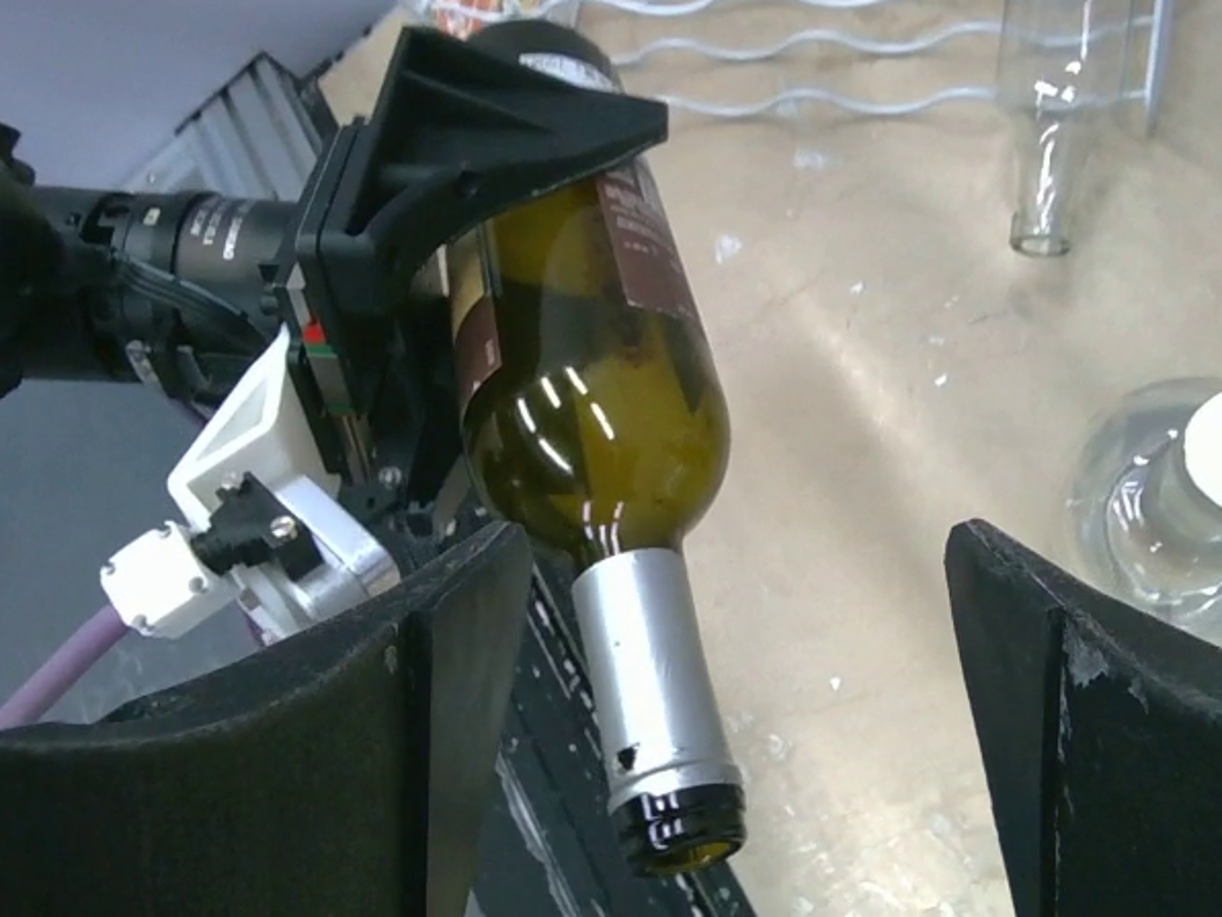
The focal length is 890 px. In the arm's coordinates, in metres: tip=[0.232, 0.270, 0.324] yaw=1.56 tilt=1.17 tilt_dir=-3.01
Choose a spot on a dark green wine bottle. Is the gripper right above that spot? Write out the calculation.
Dark green wine bottle: pixel (587, 378)
Where the gripper would land: (950, 625)
Offset right in the picture: about -0.060 m
Offset up in the picture: about 0.050 m
Picture right, in the arm's axes = (cos(yaw), sin(yaw)) = (cos(1.56), sin(1.56)) = (0.011, 1.000)
Picture up, in the arm's axes = (-sin(yaw), cos(yaw)) = (-1.000, 0.011)
Move = offset right * picture right + offset up * picture up = -0.060 * (0.011, 1.000) + 0.050 * (-1.000, 0.011) = (-0.051, -0.059) m
Goal = tip + move = (0.232, 0.270) + (-0.051, -0.059) = (0.181, 0.211) m
Length of the move = sqrt((-0.051)^2 + (-0.059)^2) = 0.078 m
Lined up (within 0.02 m)? 0.078 >= 0.02, so no
